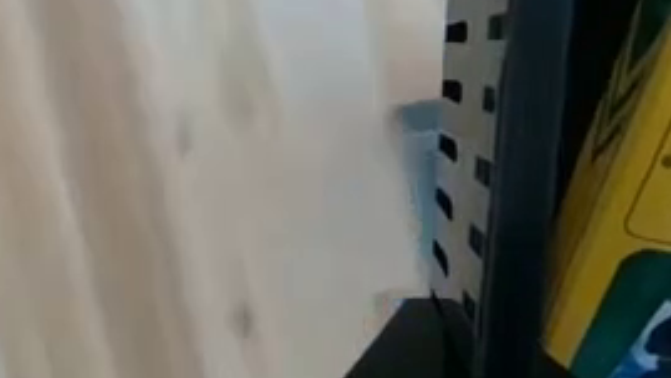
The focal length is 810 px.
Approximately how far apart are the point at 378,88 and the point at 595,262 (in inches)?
8.49

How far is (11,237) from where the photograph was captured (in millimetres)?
331

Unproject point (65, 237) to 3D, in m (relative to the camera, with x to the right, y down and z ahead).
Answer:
(-0.108, 0.020, 0.331)

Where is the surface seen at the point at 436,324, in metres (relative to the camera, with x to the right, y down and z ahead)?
(0.012, 0.016, 0.095)

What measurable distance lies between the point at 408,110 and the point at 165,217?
10.7 cm

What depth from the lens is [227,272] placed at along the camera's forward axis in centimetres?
33.0

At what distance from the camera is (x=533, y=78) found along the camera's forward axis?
6.7 cm

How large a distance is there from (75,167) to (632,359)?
0.260m

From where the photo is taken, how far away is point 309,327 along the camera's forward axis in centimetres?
33.2

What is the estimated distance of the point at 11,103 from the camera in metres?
0.326

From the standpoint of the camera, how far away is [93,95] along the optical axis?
1.064 feet

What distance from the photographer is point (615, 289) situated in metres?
0.112

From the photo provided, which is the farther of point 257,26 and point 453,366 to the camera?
point 257,26

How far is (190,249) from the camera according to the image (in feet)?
1.082

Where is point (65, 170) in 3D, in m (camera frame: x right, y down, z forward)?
(-0.107, -0.007, 0.328)

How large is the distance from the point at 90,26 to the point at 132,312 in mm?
115

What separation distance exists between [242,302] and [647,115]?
247mm

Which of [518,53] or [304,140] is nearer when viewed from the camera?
[518,53]

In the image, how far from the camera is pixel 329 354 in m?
0.333

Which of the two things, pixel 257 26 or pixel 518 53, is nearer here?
pixel 518 53
